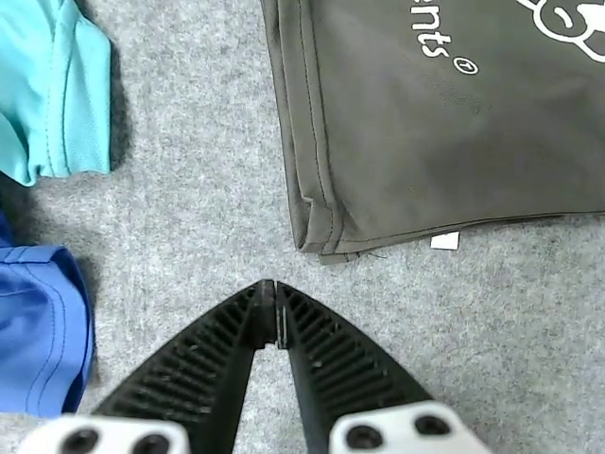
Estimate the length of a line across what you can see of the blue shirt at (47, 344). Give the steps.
Physical span ≈ 8.2 cm
Edges: (47, 246), (47, 416)
Span in the image = 416 - 246 = 170 px
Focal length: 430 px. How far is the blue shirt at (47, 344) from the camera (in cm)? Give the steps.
Depth = focal length × physical span / span in the image = 430 × 8.2 / 170 = 20.7 cm
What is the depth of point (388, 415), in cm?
7.7
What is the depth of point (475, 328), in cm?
22.7
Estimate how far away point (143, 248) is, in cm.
22.7
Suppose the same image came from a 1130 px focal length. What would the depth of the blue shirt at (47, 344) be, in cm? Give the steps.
Depth = focal length × physical span / span in the image = 1130 × 8.2 / 170 = 54.5 cm
